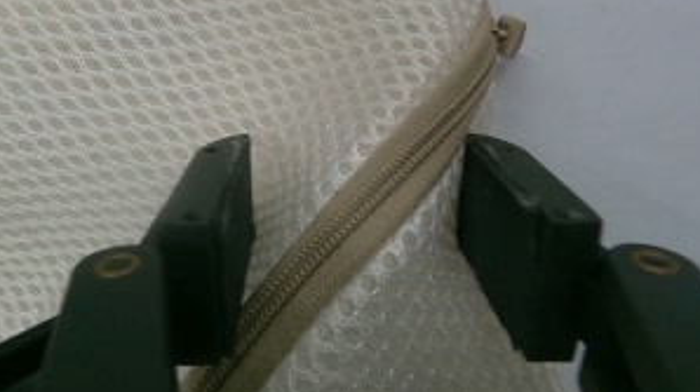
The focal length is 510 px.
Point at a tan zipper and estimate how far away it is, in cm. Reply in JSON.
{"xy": [344, 238], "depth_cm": 8.9}
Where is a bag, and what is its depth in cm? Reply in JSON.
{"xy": [85, 26], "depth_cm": 12.5}
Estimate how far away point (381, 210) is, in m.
0.090
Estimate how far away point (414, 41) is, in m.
0.102
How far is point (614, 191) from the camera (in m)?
0.123
